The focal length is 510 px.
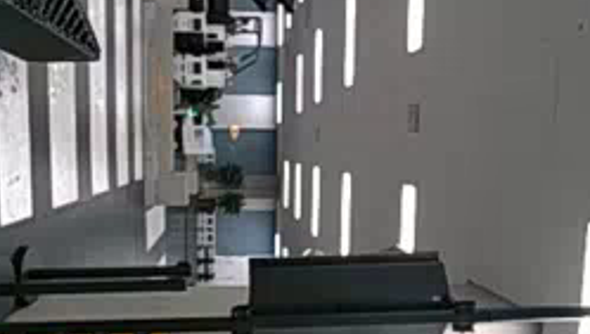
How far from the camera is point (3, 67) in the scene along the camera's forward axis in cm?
244.0

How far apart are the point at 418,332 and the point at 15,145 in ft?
6.880

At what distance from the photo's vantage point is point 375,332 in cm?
175.5

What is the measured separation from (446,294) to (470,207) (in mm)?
1654

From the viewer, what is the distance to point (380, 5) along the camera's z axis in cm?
528.0

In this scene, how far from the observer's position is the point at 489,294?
2980mm

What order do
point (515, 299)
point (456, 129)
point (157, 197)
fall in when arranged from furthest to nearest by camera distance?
point (157, 197)
point (456, 129)
point (515, 299)

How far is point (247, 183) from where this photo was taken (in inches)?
396.95

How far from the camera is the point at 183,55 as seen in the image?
345.72 inches

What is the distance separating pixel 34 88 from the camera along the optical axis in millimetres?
2820

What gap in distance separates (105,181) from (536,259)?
331.8 centimetres

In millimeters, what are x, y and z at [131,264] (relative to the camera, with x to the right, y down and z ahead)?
(-1713, 1022, 5277)

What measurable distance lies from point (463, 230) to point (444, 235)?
0.308 metres

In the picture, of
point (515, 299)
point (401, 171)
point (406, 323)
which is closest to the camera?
point (406, 323)

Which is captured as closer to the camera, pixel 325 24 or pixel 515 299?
pixel 515 299

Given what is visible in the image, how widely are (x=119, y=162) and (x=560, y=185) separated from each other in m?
3.782

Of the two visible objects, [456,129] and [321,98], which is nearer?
[456,129]

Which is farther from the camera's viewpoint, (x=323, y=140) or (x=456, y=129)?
(x=323, y=140)

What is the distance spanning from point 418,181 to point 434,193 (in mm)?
333

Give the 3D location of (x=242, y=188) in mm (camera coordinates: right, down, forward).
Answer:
(-1022, 431, 10047)

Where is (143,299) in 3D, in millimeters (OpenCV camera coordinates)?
(-779, 684, 2574)

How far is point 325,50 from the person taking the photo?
7.826m

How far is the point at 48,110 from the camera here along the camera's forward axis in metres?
3.022
